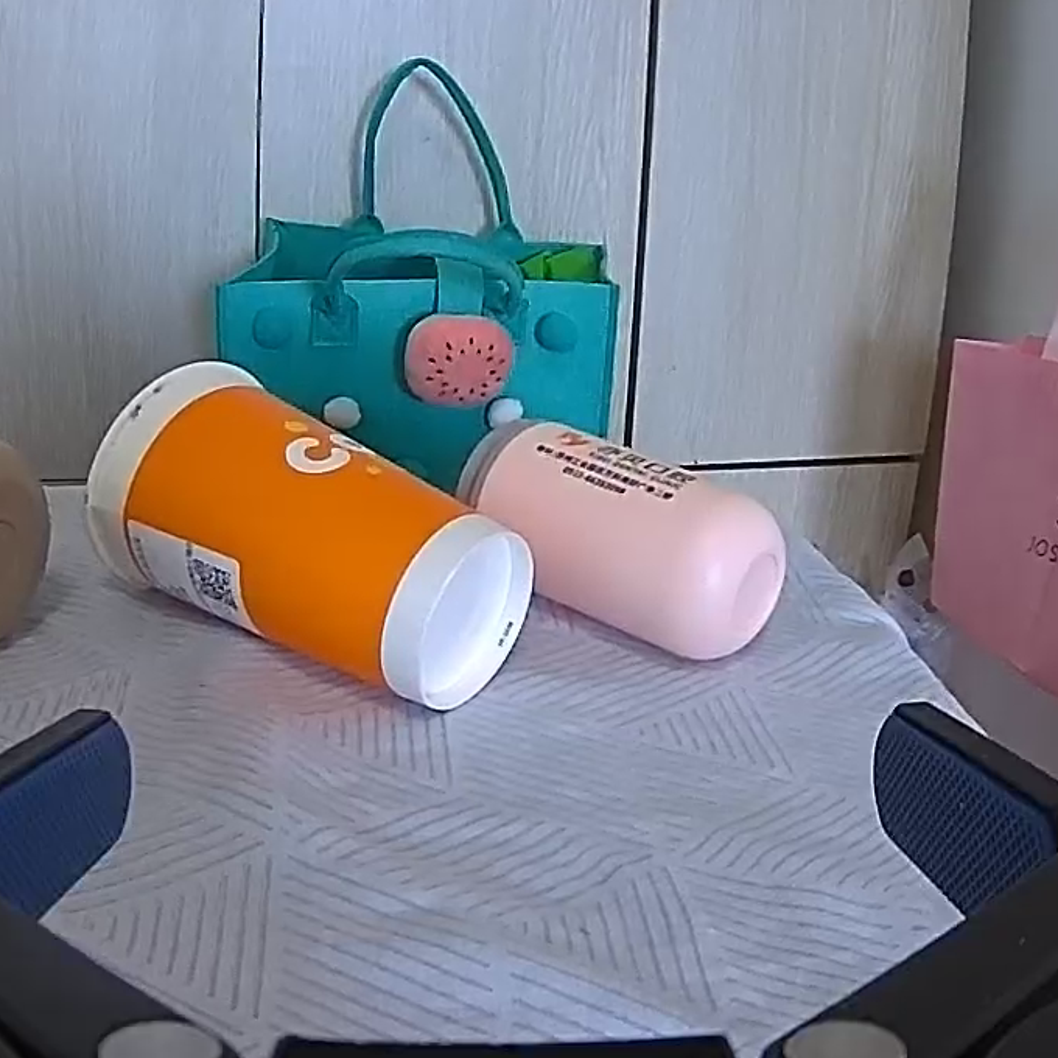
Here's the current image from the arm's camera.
Q: Would you say the orange cup is wider than 100 mm? Answer yes or no.
A: no
Q: Which one is deeper in the image, the teal felt bag or the orange cup? Tell me briefly.
A: My answer is the teal felt bag.
Q: Could you tell me how long the orange cup is in the real world? A rough figure will do. Tell me briefly.
A: Maybe 152 mm.
Q: Distance of the orange cup near (220,498) relative to the teal felt bag near (409,336)? A rough figure will do. Tell me briefly.
A: Somewhere around 473 mm.
